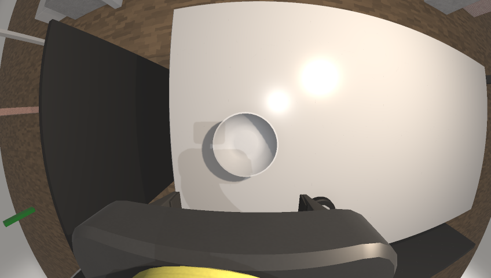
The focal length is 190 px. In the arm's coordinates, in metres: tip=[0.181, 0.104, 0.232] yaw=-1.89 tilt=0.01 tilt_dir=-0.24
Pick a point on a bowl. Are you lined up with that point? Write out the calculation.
Bowl: at (245, 144)
Spot straight below the gripper: (249, 140)
Gap right in the image ≈ -0.009 m
Gap up in the image ≈ -0.009 m
Image right, in the arm's axes = (cos(yaw), sin(yaw)) = (cos(-1.89), sin(-1.89)) = (-0.314, -0.949)
Image up, in the arm's axes = (-sin(yaw), cos(yaw)) = (0.949, -0.314)
Move = gap right × image right + gap up × image up = -0.009 × (-0.314, -0.949) + (-0.009) × (0.949, -0.314) = (-0.006, 0.011) m
New position = tip + move = (0.181, 0.104) + (-0.006, 0.011) = (0.175, 0.115) m
Length of the move = √((-0.006)² + 0.011²) = 0.013 m
Lined up (within 0.02 m)? 0.013 < 0.02, so yes
